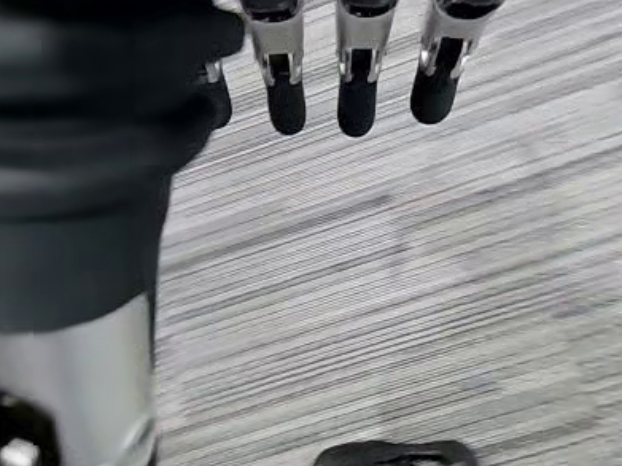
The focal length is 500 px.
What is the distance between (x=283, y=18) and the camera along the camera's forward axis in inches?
5.72

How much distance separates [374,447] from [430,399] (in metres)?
0.08

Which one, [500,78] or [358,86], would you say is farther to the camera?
[500,78]

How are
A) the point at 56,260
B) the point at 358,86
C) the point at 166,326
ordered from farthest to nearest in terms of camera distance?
the point at 166,326, the point at 358,86, the point at 56,260

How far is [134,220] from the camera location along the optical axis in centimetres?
6.9

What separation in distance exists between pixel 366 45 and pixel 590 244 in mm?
516

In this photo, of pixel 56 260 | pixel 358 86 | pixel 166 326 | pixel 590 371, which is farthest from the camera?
pixel 166 326

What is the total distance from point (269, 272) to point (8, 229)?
22.60 inches

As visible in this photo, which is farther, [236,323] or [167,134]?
[236,323]

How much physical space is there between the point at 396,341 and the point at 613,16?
1.638 ft

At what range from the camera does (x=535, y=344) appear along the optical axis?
556mm

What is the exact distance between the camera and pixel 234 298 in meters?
0.63

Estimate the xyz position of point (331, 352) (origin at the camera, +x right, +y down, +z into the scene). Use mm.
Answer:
(24, 141, 591)

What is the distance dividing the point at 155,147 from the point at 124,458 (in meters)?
0.06

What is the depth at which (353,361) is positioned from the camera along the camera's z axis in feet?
1.91

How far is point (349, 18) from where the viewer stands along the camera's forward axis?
0.498 ft

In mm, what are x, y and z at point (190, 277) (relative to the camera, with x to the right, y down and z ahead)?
(-156, 57, 645)

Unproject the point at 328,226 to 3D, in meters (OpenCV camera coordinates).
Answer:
(0.022, -0.008, 0.633)

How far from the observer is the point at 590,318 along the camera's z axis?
0.55m

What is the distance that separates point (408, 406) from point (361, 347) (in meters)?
0.08

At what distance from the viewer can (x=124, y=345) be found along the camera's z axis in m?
0.08

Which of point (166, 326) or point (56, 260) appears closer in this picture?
point (56, 260)

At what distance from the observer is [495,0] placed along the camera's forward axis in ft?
0.40
